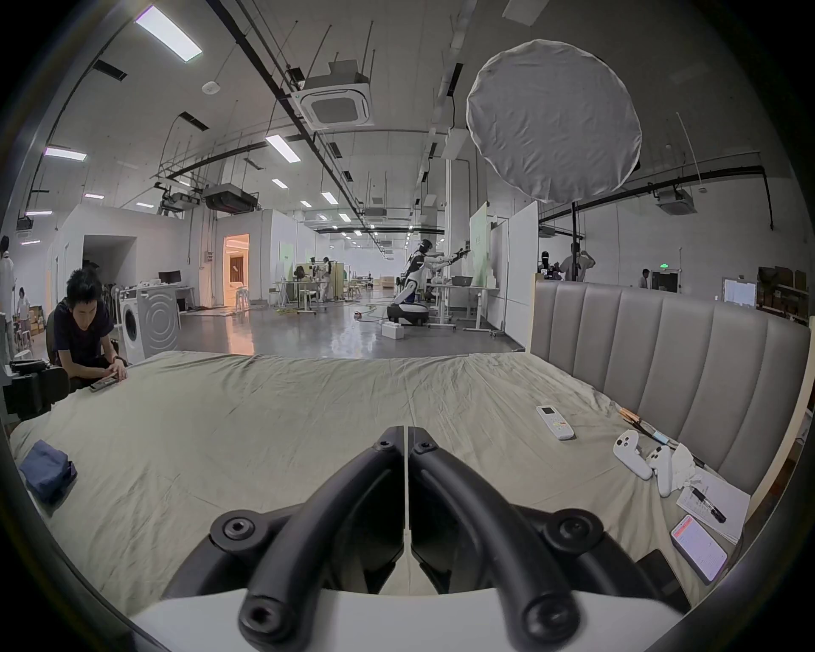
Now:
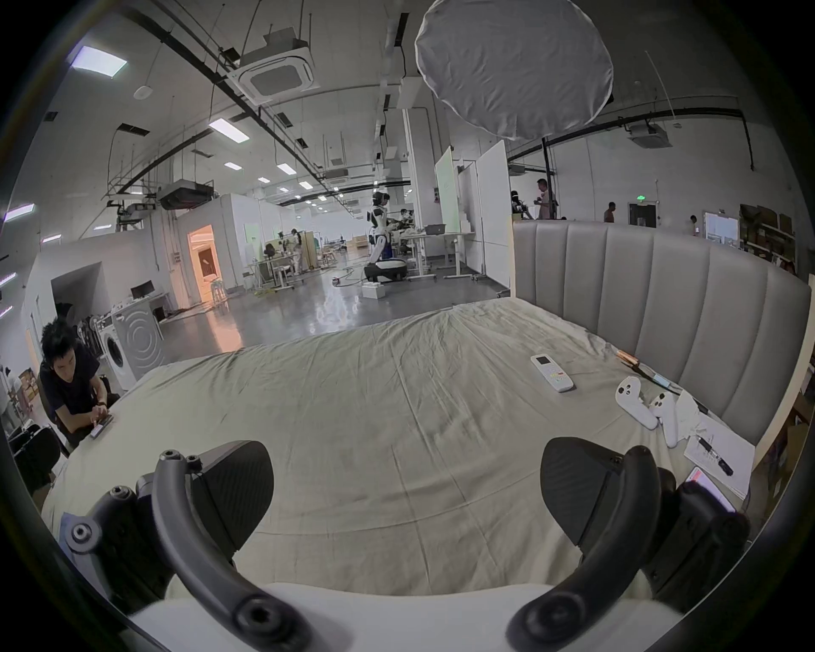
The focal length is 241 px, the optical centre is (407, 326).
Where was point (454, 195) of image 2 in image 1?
[484, 250]
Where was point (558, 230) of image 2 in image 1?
[577, 291]
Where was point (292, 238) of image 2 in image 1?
[322, 266]
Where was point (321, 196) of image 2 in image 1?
[357, 231]
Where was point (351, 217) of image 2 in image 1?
[382, 257]
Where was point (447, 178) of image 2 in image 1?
[480, 232]
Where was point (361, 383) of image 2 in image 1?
[372, 407]
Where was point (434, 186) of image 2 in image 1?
[466, 239]
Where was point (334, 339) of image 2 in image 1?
[352, 365]
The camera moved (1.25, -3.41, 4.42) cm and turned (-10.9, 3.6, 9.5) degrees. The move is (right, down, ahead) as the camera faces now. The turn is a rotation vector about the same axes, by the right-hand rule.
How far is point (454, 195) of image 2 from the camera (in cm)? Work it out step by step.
Match in image 1: (484, 250)
Lens distortion: too large to triangulate
Depth by eye ≈ 347.5 cm
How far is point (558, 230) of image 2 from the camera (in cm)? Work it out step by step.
Match in image 1: (577, 291)
Lens distortion: too large to triangulate
Depth by eye ≈ 67.6 cm
